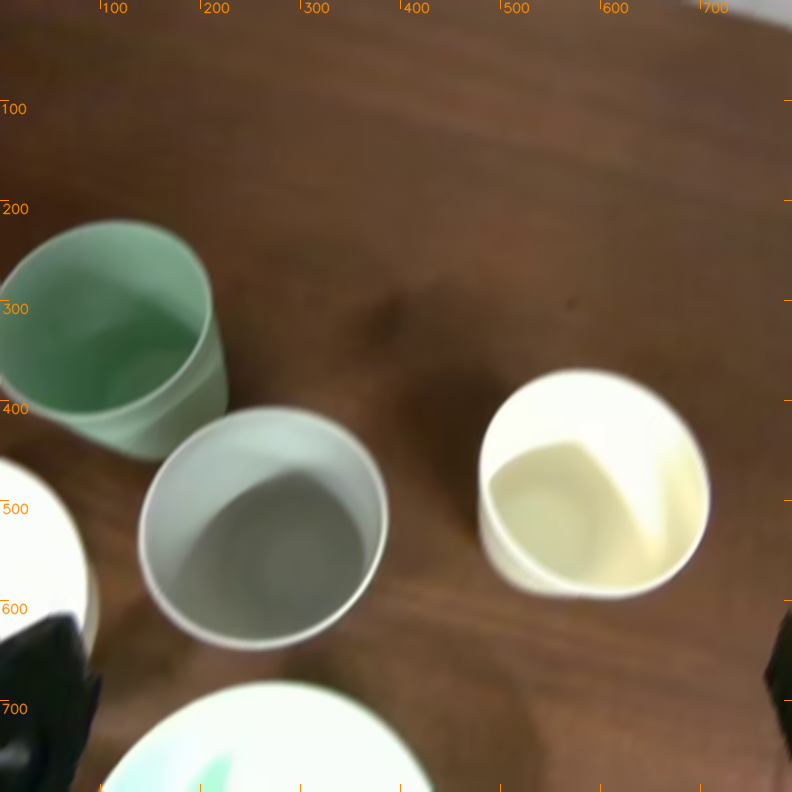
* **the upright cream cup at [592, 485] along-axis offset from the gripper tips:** 0.195 m
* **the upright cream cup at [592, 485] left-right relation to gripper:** right
